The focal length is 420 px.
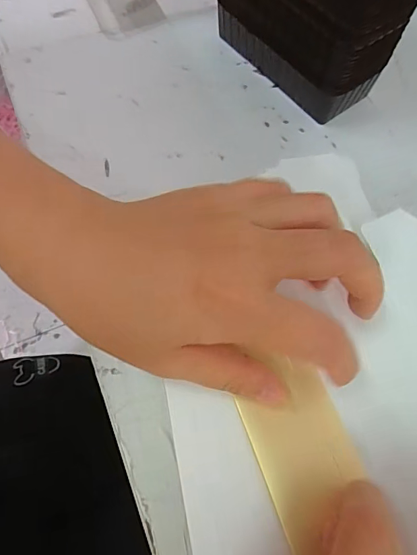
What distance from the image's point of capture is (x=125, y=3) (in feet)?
1.017

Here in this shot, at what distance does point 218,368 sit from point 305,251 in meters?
0.060

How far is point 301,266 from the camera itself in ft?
0.476

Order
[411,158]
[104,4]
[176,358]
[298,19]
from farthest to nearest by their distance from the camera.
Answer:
[104,4]
[411,158]
[298,19]
[176,358]

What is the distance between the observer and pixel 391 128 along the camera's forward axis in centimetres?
27.5

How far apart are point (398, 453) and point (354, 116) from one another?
0.683 ft

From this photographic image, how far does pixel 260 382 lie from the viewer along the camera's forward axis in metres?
0.173

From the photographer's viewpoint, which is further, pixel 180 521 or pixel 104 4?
pixel 104 4

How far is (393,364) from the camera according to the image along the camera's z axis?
0.614 ft

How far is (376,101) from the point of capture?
28.1 centimetres

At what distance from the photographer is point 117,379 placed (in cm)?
21.0

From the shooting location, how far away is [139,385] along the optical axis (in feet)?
0.686

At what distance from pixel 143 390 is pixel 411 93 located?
0.861 ft

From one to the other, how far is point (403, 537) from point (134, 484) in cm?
11.2

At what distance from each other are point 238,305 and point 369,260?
51 mm

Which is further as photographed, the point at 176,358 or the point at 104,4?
the point at 104,4

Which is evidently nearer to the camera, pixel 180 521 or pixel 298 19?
pixel 180 521

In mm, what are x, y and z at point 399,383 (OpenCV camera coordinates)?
(84, 47, 185)

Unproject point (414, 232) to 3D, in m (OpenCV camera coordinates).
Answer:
(0.095, -0.021, 0.191)

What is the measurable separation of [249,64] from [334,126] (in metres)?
0.075

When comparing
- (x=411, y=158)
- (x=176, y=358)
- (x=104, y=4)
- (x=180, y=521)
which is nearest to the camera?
(x=176, y=358)

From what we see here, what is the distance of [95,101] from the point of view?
0.277m

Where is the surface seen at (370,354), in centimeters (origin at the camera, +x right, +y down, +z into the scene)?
(7.3, 3.4, 18.9)
